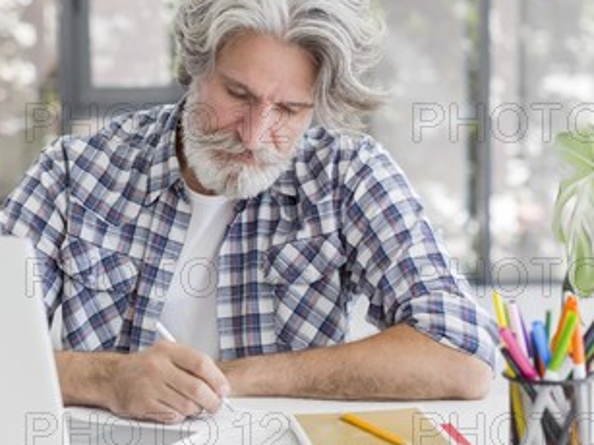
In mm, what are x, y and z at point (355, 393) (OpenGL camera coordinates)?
(79, -236, -1847)

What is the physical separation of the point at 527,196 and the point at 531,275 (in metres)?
0.36

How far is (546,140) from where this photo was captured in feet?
18.0

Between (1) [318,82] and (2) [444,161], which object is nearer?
(1) [318,82]

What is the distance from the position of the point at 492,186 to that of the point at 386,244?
339 centimetres

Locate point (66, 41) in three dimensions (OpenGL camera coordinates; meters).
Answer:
(-0.92, 0.72, -5.26)

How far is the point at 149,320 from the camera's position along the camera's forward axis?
2.18m

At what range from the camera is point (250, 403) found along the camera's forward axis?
176 centimetres

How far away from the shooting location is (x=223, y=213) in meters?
2.26

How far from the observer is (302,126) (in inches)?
84.4

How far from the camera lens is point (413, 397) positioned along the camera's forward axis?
6.08 feet

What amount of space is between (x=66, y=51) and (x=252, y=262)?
3269mm

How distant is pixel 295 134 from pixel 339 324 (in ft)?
1.08

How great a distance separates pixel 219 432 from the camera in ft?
5.16

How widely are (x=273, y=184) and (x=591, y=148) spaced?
2.49ft

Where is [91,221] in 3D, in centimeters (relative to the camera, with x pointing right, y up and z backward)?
(-34, 0, -221)

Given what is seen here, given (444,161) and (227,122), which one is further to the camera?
(444,161)

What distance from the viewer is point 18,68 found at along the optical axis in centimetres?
557

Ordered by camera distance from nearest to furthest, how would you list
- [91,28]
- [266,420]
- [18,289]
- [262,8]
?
[18,289] → [266,420] → [262,8] → [91,28]

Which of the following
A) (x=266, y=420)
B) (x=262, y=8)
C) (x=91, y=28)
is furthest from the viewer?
(x=91, y=28)

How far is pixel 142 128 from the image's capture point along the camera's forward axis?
2.33 meters

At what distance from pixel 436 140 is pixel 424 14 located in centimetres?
52
